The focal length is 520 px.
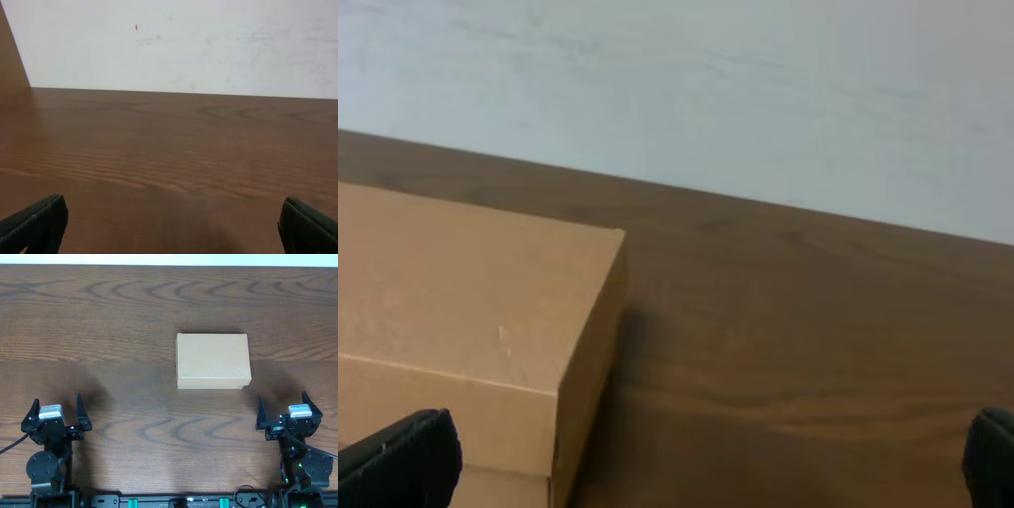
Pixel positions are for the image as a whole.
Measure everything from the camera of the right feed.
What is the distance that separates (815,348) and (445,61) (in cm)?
50.2

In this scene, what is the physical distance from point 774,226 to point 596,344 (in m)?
0.355

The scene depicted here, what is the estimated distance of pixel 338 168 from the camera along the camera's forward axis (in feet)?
1.797

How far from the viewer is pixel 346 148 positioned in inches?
23.36

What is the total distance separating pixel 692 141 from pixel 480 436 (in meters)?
0.455

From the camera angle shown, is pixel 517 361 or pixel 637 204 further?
pixel 637 204

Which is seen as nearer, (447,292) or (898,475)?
(447,292)

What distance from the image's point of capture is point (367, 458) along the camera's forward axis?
7.2cm

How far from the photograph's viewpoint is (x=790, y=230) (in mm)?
567

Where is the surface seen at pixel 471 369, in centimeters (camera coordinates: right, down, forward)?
(-7.6, 4.3, 19.7)

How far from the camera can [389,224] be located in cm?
27.9

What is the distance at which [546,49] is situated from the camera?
0.568 meters

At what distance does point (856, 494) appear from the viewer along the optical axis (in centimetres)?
28.7

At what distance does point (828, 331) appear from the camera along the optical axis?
0.418 m

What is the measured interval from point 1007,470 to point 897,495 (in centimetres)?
24.2

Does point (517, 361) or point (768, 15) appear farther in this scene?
point (768, 15)

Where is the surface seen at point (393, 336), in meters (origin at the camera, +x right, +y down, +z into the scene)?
(-0.111, 0.032, 0.207)
